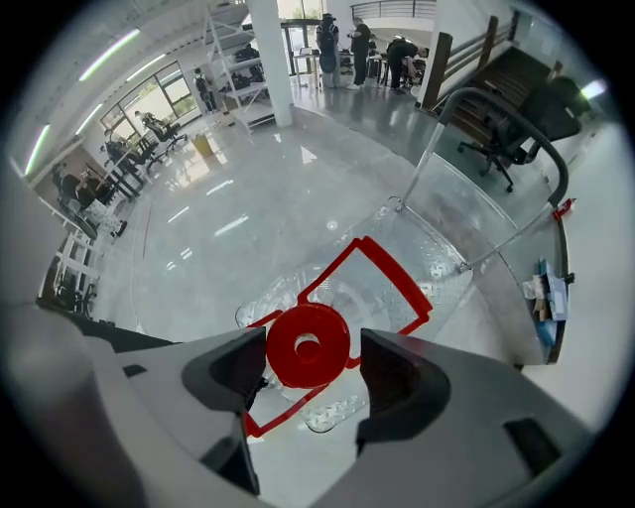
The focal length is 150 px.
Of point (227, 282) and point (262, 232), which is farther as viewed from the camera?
point (262, 232)

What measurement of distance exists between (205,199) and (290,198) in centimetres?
87.6

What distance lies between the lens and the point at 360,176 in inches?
45.10

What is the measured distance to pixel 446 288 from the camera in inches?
22.41

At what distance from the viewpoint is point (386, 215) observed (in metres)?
0.750

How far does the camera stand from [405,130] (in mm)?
1022

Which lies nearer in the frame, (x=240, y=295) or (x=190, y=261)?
(x=240, y=295)

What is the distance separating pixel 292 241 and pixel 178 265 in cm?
94.9

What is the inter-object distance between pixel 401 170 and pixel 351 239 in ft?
2.352

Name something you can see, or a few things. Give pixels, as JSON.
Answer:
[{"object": "round red screw cap", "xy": [297, 335]}, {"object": "clear plastic water jug", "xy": [356, 289]}]

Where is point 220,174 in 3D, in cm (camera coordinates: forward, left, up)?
(134.9, 104.6, 90.7)

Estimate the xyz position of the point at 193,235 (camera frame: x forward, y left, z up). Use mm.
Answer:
(1035, 1017, 181)

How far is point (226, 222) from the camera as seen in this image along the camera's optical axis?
3.447 ft

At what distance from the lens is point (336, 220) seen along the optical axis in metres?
0.974

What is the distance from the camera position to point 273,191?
3.728 ft

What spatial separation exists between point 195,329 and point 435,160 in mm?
1537

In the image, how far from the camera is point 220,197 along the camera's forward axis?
3.870 ft

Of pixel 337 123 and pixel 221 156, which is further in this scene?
pixel 221 156
